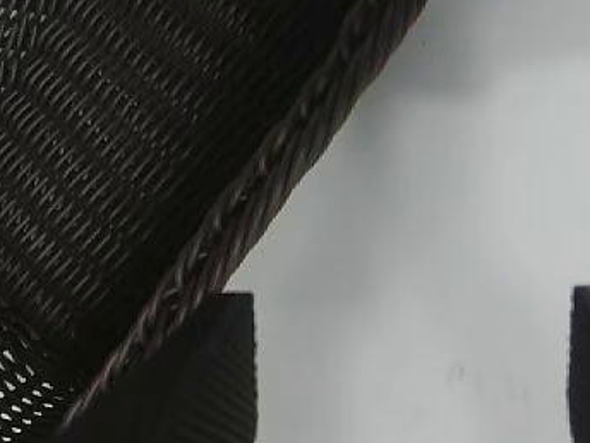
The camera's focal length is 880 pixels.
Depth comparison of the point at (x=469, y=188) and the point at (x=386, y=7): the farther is the point at (x=469, y=188).
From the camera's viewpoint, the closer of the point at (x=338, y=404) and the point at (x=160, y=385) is the point at (x=160, y=385).
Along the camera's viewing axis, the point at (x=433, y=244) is 335 mm out.
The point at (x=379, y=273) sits 345 mm from the camera.
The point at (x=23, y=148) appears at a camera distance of 398 mm.
